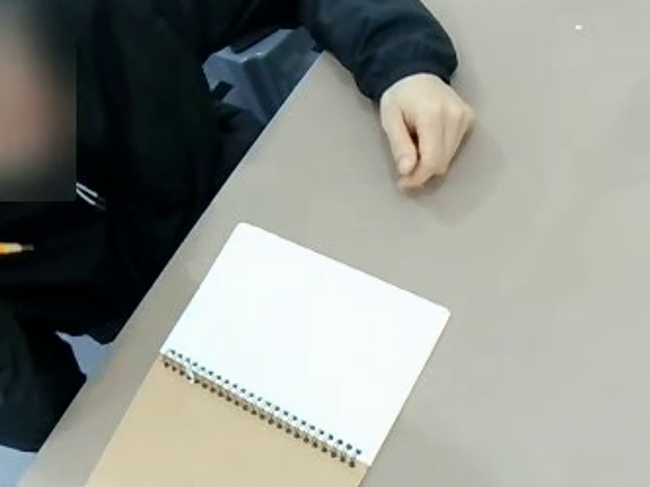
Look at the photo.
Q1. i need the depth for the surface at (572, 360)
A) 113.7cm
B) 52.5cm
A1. B

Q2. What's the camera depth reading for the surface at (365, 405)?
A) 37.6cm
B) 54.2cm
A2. B

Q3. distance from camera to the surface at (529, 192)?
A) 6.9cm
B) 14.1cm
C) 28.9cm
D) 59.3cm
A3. D

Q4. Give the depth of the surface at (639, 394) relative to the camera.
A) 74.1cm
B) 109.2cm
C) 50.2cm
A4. C

